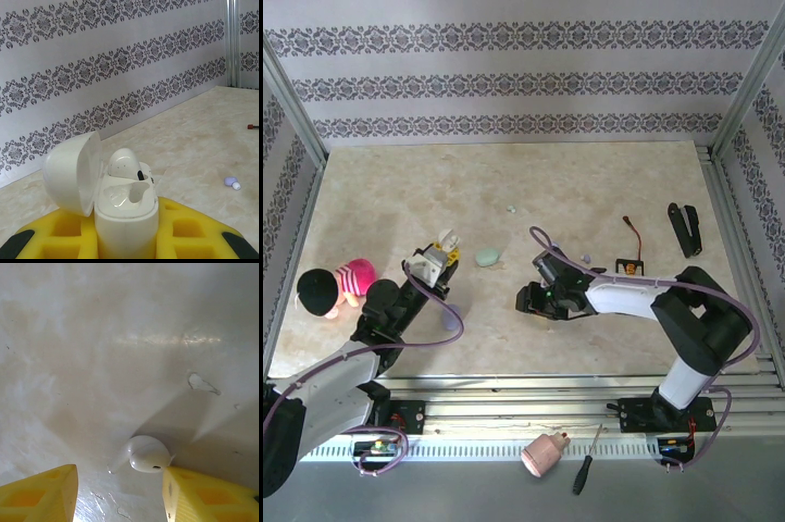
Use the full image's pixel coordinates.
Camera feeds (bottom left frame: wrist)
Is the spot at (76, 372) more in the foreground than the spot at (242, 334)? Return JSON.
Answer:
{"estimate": false}
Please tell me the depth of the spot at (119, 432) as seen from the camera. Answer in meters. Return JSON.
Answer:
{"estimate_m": 0.100}
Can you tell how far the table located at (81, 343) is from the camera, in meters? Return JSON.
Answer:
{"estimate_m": 0.099}
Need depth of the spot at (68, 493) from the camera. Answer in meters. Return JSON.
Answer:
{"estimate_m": 0.078}
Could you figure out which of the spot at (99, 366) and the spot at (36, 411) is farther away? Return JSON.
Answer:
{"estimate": "spot at (36, 411)"}
